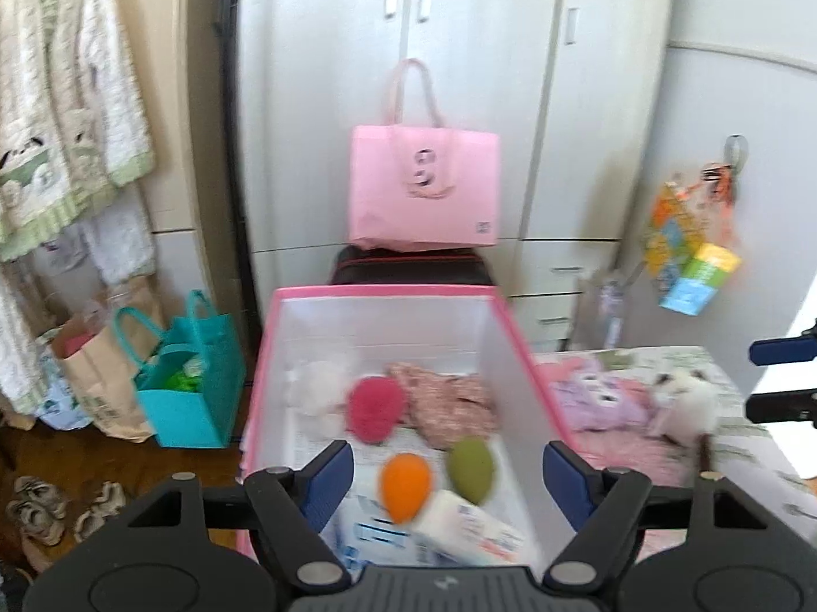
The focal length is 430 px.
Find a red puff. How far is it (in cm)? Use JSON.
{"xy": [376, 407], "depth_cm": 36.8}
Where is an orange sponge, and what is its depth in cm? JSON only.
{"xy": [406, 493], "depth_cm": 29.8}
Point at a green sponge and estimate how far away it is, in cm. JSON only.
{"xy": [470, 469], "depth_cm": 34.0}
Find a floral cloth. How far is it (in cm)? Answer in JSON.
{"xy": [450, 402], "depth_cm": 37.7}
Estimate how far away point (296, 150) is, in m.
0.844
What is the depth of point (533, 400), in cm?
32.5
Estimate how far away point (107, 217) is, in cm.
78.0
